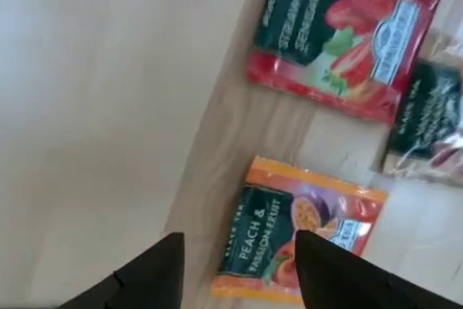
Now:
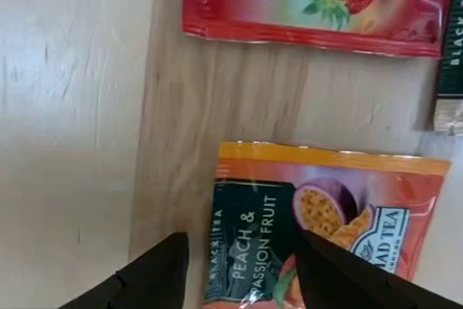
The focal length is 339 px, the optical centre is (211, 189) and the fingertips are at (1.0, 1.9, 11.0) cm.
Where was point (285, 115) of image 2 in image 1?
[294, 144]
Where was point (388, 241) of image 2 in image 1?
[344, 242]
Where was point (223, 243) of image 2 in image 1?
[238, 230]
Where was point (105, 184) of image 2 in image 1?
[165, 169]
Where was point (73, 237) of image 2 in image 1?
[133, 204]
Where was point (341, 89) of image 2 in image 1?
[331, 133]
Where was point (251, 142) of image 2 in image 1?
[274, 160]
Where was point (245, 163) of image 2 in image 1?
[267, 174]
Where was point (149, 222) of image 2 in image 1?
[186, 204]
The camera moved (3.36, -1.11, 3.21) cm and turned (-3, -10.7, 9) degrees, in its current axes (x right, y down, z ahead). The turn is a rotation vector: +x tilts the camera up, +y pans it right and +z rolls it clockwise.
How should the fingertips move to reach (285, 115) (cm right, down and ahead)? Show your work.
Match in image 1: (294, 144)
Lens distortion: small
Corrected for the turn = (294, 144) rotated by (3, 10.7, -9) degrees = (356, 104)
Disparity in x = 356 - 285 = 71 px
Pixels from centre = 356 - 211 = 145 px
Depth = (focal length × move right - pixels from centre × move ahead) / disparity = (339 × 3.36 - 145 × 3.21) / 71 = (1139.04 - 465.45) / 71 = 673.59 / 71 = 9.5 cm
Right of the camera = (x - centre x) × depth / focal length = (285 - 211) × 9.5 / 339 = 2.1 cm
Down from the camera = (y - centre y) × depth / focal length = (115 - 189) × 9.5 / 339 = -2.1 cm
Offset = (right, down, depth) - fingertips = (2.1, -2.1, 9.5) - (1.0, 1.9, 11.0) = (1.1, -4.0, -1.5) cm
Between the fingers? no
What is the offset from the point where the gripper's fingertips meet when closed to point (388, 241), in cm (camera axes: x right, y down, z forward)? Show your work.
Match in image 1: (344, 242)
Lens distortion: small
Corrected for the turn = (344, 242) rotated by (3, 10.7, -9) degrees = (429, 200)
Disparity in x = 429 - 388 = 41 px
Pixels from centre = 429 - 211 = 218 px
Depth = (focal length × move right - pixels from centre × move ahead) / disparity = (339 × 3.36 - 218 × 3.21) / 41 = (1139.04 - 699.78) / 41 = 439.26 / 41 = 10.7 cm
Right of the camera = (x - centre x) × depth / focal length = (388 - 211) × 10.7 / 339 = 5.6 cm
Down from the camera = (y - centre y) × depth / focal length = (241 - 189) × 10.7 / 339 = 1.6 cm
Offset = (right, down, depth) - fingertips = (5.6, 1.6, 10.7) - (1.0, 1.9, 11.0) = (4.6, -0.3, -0.3) cm
Between the fingers? maybe
